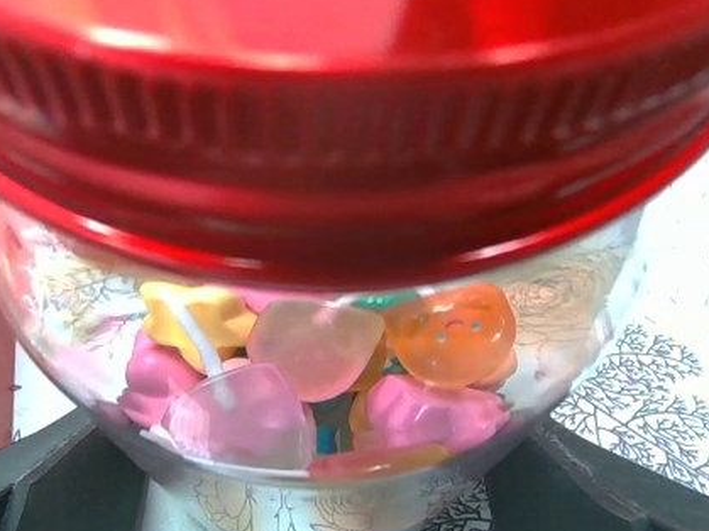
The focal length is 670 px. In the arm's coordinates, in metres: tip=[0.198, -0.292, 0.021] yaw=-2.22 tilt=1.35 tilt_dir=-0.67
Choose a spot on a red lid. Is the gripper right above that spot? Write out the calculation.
Red lid: pixel (351, 97)
Spot straight below the gripper: (312, 409)
Offset right in the image ≈ -0.004 m
Offset up in the image ≈ -0.022 m (measured parallel to the ground, though from here the point appears above the landing spot)
Image right, in the arm's axes = (cos(yaw), sin(yaw)) = (cos(-2.22), sin(-2.22)) = (-0.605, -0.797)
Image up, in the arm's axes = (-sin(yaw), cos(yaw)) = (0.797, -0.605)
Move = offset right × image right + offset up × image up = -0.004 × (-0.605, -0.797) + (-0.022) × (0.797, -0.605) = (-0.015, 0.016) m
Target = tip + move = (0.198, -0.292) + (-0.015, 0.016) = (0.183, -0.276) m
Distance to move = √((-0.015)² + 0.016²) = 0.022 m
Lined up (within 0.02 m)? 0.022 ≥ 0.02, so no
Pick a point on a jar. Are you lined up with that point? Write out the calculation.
Jar: pixel (312, 173)
Spot straight below the gripper: (312, 409)
Offset right in the image ≈ -0.005 m
Offset up in the image ≈ -0.023 m (measured parallel to the ground, though from here the point appears above the landing spot)
Image right, in the arm's axes = (cos(yaw), sin(yaw)) = (cos(-2.22), sin(-2.22)) = (-0.605, -0.797)
Image up, in the arm's axes = (-sin(yaw), cos(yaw)) = (0.797, -0.605)
Move = offset right × image right + offset up × image up = -0.005 × (-0.605, -0.797) + (-0.023) × (0.797, -0.605) = (-0.015, 0.018) m
Target = tip + move = (0.198, -0.292) + (-0.015, 0.018) = (0.183, -0.274) m
Distance to move = √((-0.015)² + 0.018²) = 0.023 m
Lined up (within 0.02 m)? 0.023 ≥ 0.02, so no
